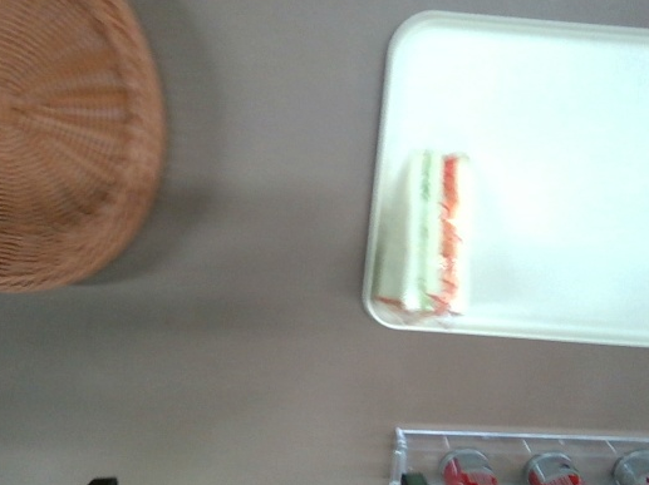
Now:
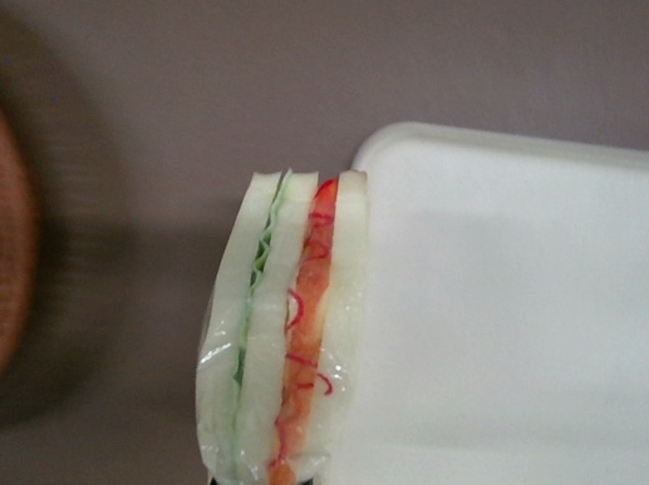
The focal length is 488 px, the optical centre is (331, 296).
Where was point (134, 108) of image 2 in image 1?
[219, 17]
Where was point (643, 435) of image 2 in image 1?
[599, 253]
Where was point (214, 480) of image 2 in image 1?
on the gripper
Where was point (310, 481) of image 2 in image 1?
on the gripper
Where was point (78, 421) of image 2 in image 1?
[184, 270]
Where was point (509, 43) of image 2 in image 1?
out of view
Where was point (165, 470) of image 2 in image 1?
[251, 303]
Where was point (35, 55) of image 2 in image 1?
out of view
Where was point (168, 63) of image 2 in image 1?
out of view
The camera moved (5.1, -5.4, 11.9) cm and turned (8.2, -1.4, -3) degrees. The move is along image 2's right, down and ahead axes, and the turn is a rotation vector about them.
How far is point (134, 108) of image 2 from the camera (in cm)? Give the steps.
Match in image 1: (219, 17)
Lens distortion: small
Corrected for the turn = (219, 17) rotated by (-8.2, 1.4, 3) degrees = (250, 100)
Disparity in x = 250 - 134 = 116 px
Pixels from centre = 250 - 331 = -81 px
Depth = (focal length * move right - pixels from centre * move ahead) / disparity = (488 * 5.1 - (-81) * 11.9) / 116 = (2488.8 - (-963.9)) / 116 = 3452.7 / 116 = 29.8 cm
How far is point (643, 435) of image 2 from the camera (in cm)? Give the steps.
Match in image 1: (599, 253)
Lens distortion: small
Corrected for the turn = (599, 253) rotated by (-8.2, 1.4, 3) degrees = (615, 337)
Disparity in y = 337 - 435 = -98 px
Pixels from centre = 337 - 296 = 41 px
Depth = (focal length * move down - pixels from centre * move ahead) / disparity = (488 * (-5.4) - 41 * 11.9) / (-98) = (-2635.2 - 487.9) / (-98) = -3123.1 / (-98) = 31.9 cm
